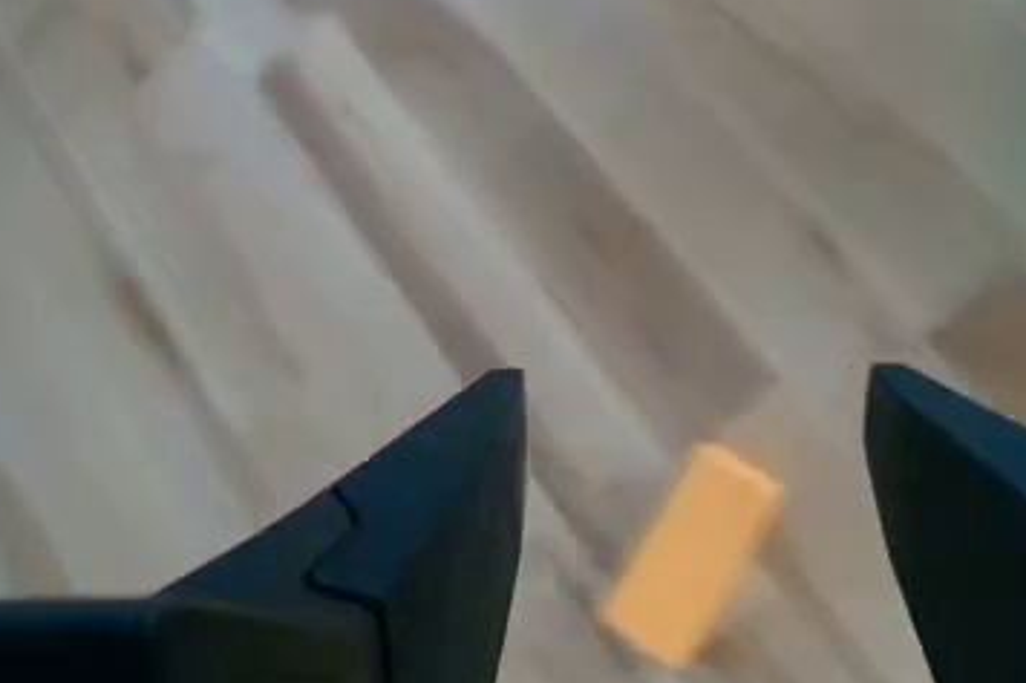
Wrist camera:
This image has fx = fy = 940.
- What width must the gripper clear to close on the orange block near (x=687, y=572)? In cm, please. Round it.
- 3 cm
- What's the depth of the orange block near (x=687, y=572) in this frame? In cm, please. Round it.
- 28 cm
